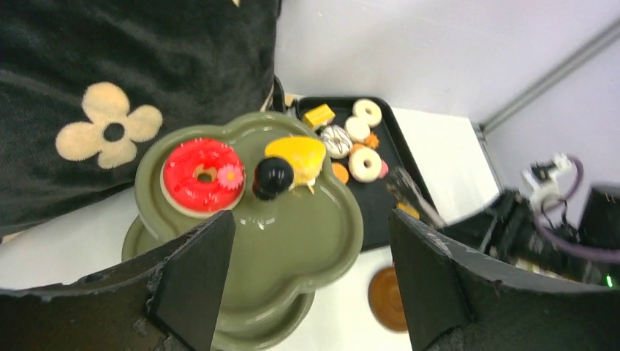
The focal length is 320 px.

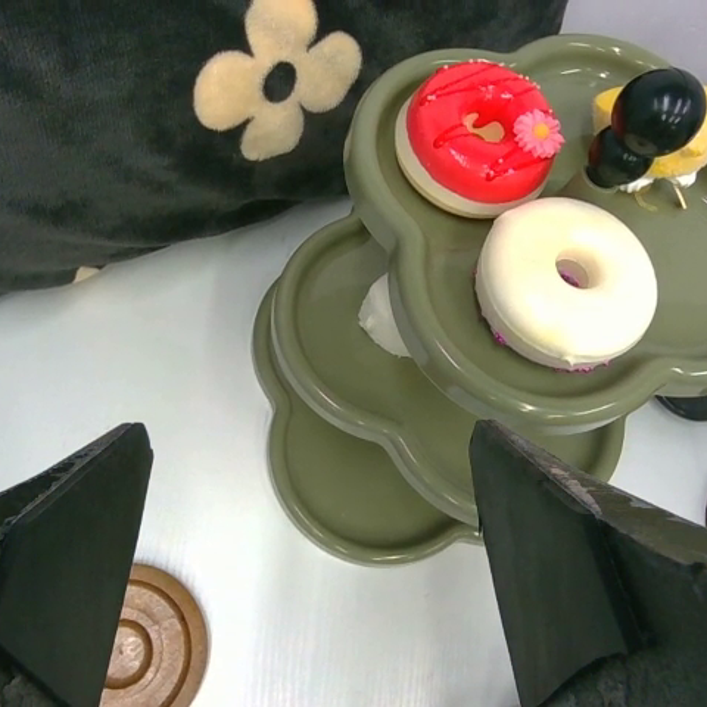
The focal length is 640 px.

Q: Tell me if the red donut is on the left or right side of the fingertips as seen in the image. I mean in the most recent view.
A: right
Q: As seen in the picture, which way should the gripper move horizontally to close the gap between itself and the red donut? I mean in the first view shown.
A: left
